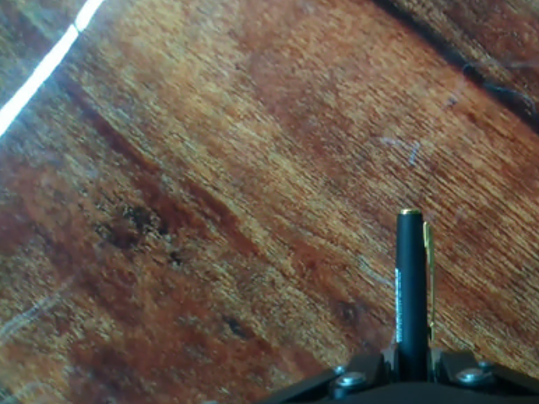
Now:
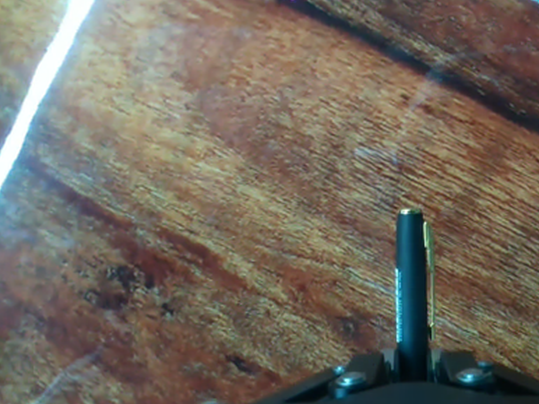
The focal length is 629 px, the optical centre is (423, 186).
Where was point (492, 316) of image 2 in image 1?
[491, 332]
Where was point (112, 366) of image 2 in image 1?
[108, 303]
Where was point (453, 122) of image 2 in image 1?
[494, 135]
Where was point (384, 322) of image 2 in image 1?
[384, 315]
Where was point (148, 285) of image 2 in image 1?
[161, 231]
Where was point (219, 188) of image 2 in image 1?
[252, 151]
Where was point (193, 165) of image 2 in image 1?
[231, 124]
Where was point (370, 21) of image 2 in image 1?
[434, 20]
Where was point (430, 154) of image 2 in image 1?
[465, 162]
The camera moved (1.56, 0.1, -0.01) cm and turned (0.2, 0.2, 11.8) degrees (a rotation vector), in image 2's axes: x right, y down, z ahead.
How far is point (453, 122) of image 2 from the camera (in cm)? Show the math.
Same point in image 1: (494, 135)
Lens distortion: small
Corrected for the turn = (494, 135) rotated by (-0.2, -0.2, -11.8) degrees = (480, 124)
Shift in x = 480 - 453 = 27 px
Pixels from centre = 480 - 423 = 57 px
Depth = (focal length * move right - pixels from centre * move ahead) / shift = (629 * 1.56 - 57 * (-0.01)) / 27 = (981.24 - (-0.57)) / 27 = 981.81 / 27 = 36.4 cm
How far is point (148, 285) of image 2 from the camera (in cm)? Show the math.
Same point in image 1: (161, 231)
Lens distortion: small
Corrected for the turn = (161, 231) rotated by (-0.2, -0.2, -11.8) degrees = (173, 286)
Shift in x = 173 - 148 = 25 px
Pixels from centre = 173 - 423 = -250 px
Depth = (focal length * move right - pixels from centre * move ahead) / shift = (629 * 1.56 - (-250) * (-0.01)) / 25 = (981.24 - 2.5) / 25 = 978.74 / 25 = 39.1 cm
